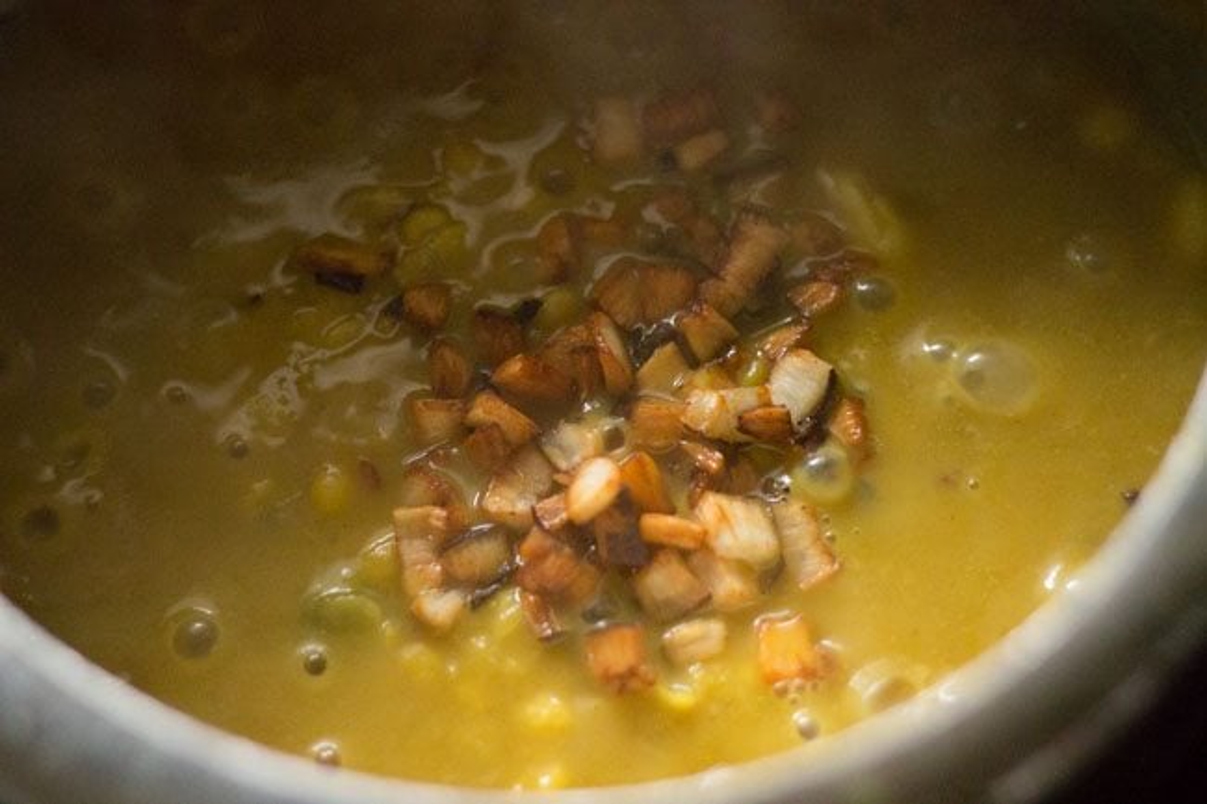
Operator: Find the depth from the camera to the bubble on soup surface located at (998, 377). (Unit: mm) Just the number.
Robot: 308
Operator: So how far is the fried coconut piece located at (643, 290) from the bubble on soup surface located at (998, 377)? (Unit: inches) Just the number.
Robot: 1.9
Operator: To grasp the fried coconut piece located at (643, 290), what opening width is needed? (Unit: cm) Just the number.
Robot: 0.9
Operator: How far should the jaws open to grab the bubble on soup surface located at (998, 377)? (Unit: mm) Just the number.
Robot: 11
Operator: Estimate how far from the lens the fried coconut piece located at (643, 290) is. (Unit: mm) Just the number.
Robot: 317
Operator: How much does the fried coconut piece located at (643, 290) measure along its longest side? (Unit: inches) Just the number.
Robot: 0.5
